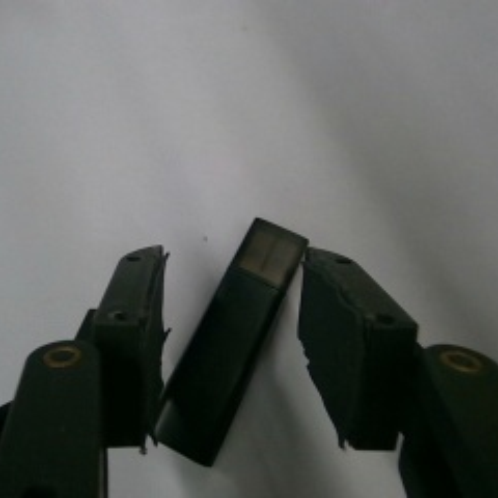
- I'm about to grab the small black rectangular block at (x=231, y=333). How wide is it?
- Something like 0.6 in.
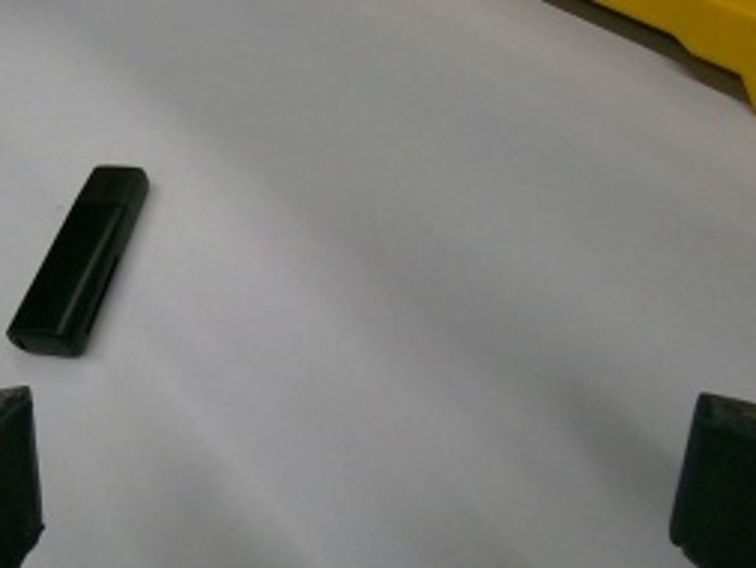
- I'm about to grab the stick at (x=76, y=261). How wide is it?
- Something like 0.7 in.
